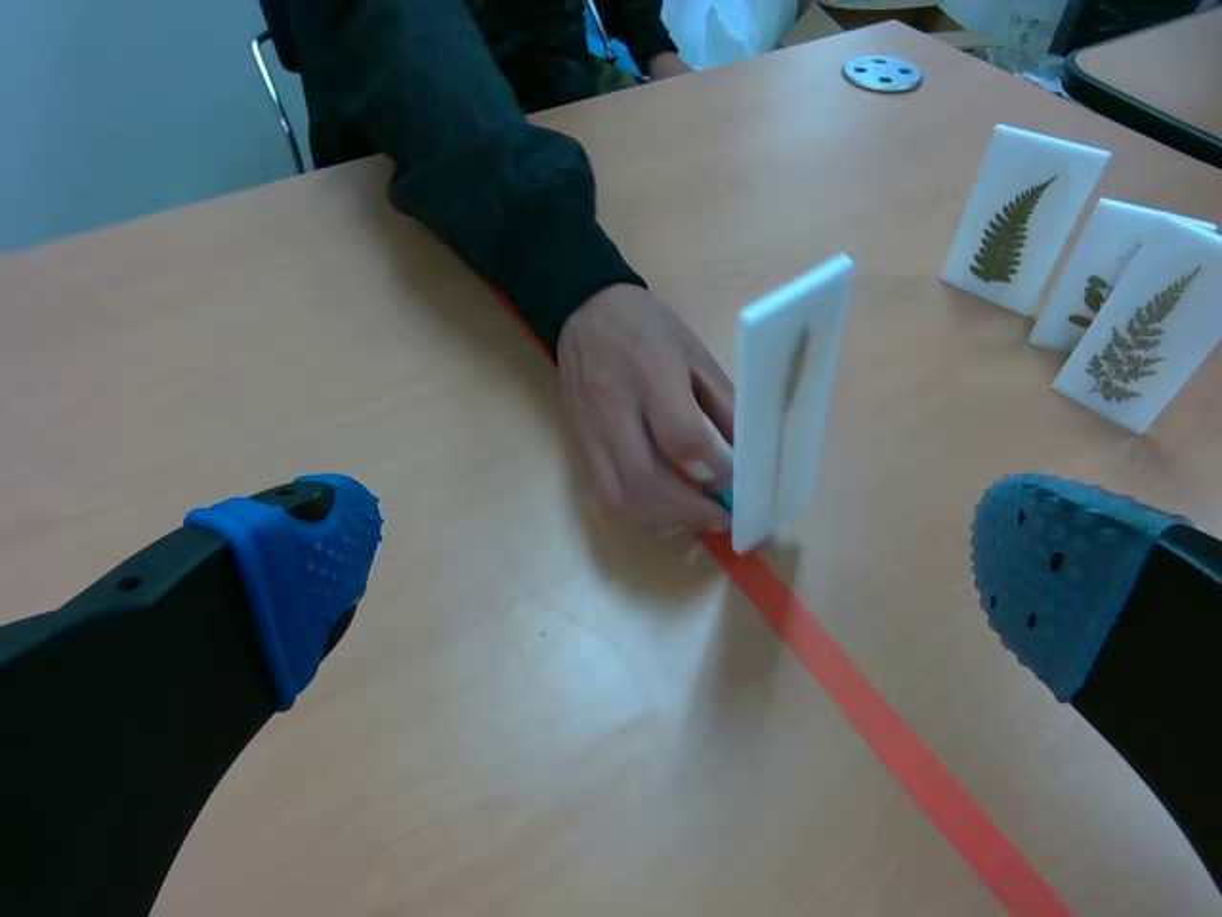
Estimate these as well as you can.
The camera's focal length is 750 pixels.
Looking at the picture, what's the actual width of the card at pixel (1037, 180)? Something like 0.063 m.
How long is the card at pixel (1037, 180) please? 0.103 m, roughly.
